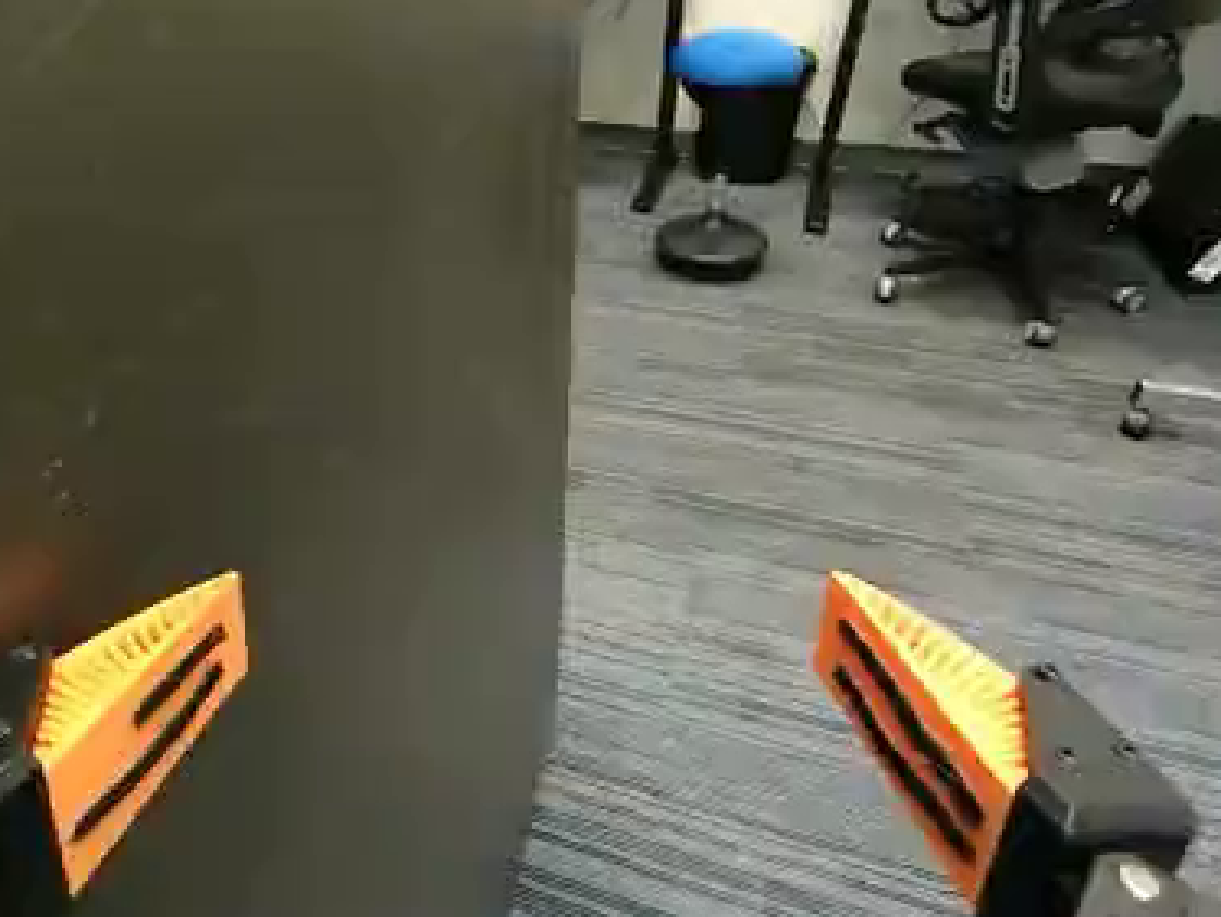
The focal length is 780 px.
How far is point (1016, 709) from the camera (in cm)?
13.2
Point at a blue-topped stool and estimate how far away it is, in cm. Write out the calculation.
Position in the image: (745, 76)
Edge pixels: (724, 278), (746, 31)
Apparent span = √((746 - 724)² + (278 - 31)²) = 248 px
Real span ≈ 59.7 cm
Depth = focal length · real span / apparent span = 780 · 59.7 / 248 = 187.8 cm
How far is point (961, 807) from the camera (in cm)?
12.5
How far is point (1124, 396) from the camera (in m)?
1.683
